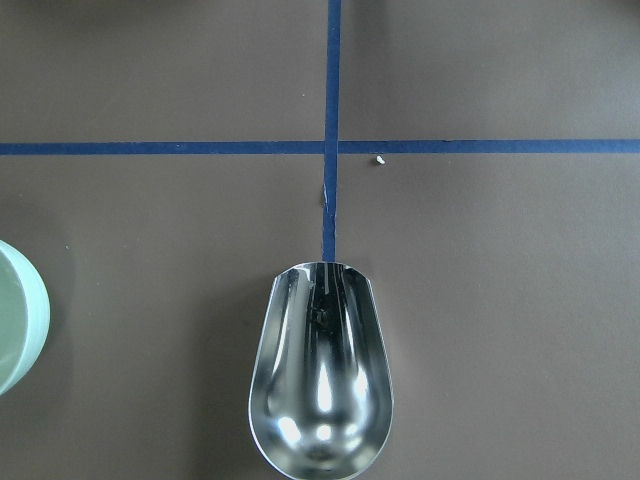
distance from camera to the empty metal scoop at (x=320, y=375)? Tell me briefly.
Depth: 32.8 cm.
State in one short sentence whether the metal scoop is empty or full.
The metal scoop is empty.
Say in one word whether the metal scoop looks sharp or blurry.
Sharp
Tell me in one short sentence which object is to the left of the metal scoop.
A pale green, round-edged object, partly out of view, is to the left of the scoop.
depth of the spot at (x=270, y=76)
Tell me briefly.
I'd say 36.8 cm.
